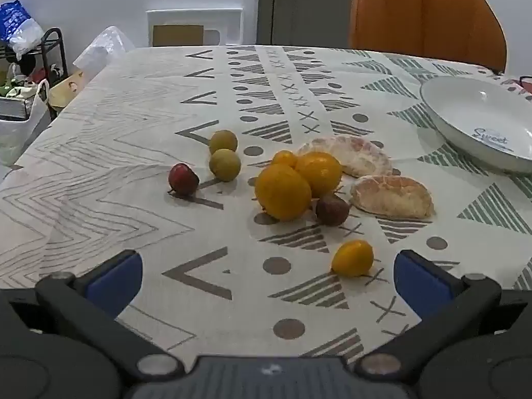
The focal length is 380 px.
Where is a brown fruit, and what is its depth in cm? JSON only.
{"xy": [331, 210], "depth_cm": 27.5}
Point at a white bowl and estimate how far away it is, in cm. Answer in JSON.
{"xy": [485, 119], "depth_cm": 44.4}
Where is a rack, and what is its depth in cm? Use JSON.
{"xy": [49, 43], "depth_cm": 157.9}
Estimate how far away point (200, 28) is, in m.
1.701
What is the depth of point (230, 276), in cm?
23.6
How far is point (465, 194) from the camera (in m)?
0.319
